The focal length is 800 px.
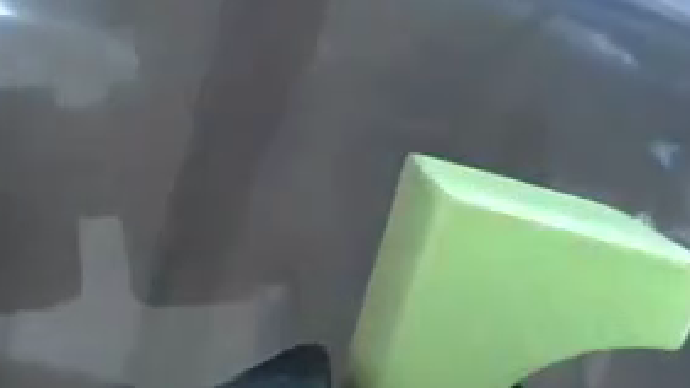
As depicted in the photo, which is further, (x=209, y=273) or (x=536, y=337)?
(x=209, y=273)

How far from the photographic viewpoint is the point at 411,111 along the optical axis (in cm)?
13.4

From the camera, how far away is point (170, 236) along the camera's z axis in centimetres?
13.3

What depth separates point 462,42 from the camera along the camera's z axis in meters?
0.133

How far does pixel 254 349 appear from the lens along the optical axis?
0.457 feet

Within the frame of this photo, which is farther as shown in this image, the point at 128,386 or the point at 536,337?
the point at 128,386

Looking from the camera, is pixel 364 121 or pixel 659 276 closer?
pixel 659 276

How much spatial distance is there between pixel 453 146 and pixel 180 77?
0.153 feet

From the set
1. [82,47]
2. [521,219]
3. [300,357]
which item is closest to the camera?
[521,219]

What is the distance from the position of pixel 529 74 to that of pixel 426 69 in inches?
0.70

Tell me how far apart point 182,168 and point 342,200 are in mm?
27

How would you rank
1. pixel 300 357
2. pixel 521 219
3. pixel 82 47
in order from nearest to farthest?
pixel 521 219 < pixel 300 357 < pixel 82 47

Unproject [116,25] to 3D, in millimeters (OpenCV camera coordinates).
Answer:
(-36, -26, 124)

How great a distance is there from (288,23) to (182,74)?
19 mm

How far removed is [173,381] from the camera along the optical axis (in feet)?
0.454

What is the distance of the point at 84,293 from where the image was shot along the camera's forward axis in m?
0.132

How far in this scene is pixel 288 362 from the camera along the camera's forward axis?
99 millimetres

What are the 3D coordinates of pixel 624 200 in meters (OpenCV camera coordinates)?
(0.049, 0.001, 0.144)

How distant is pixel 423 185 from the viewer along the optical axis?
8.0 cm

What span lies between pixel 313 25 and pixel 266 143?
20 mm

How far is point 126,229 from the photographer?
131mm

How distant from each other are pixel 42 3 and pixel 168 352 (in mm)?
61

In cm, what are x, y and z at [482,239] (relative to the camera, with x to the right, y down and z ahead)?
(1.3, 0.4, 7.6)
